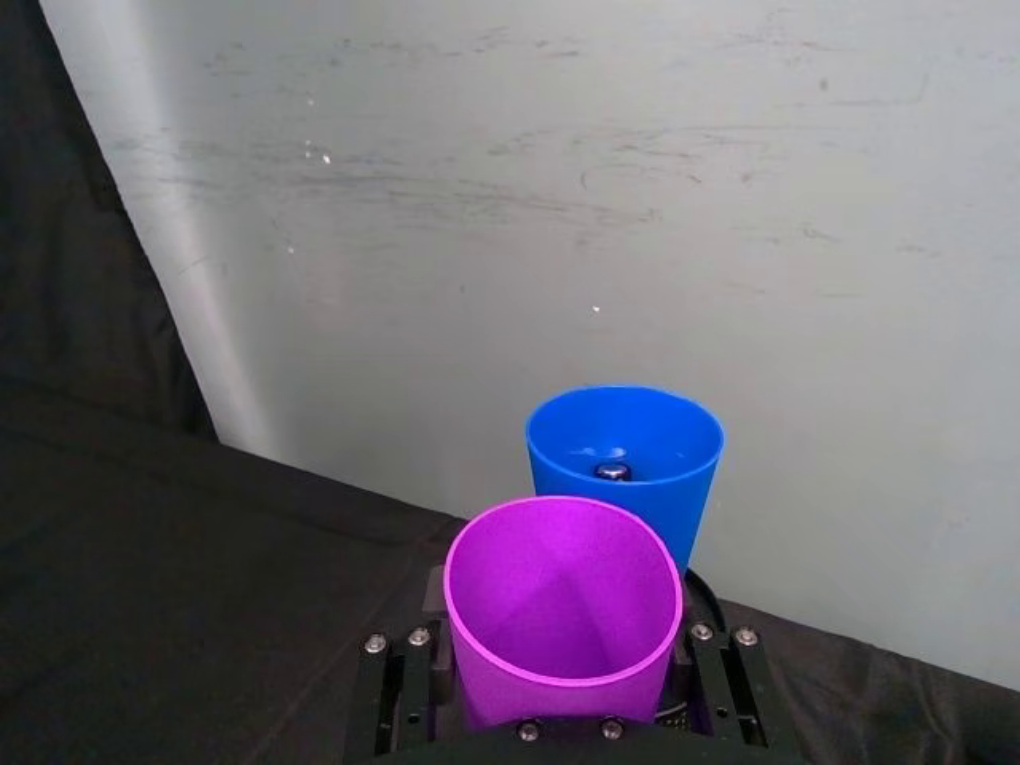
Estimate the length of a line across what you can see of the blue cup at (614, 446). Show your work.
Physical size ≈ 6.2 cm
Edges: (538, 407), (706, 495)
Apparent size = sqrt((706 - 538)^2 + (495 - 407)^2) = 190 px
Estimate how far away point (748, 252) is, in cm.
55.7
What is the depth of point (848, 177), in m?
0.50
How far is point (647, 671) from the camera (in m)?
0.11
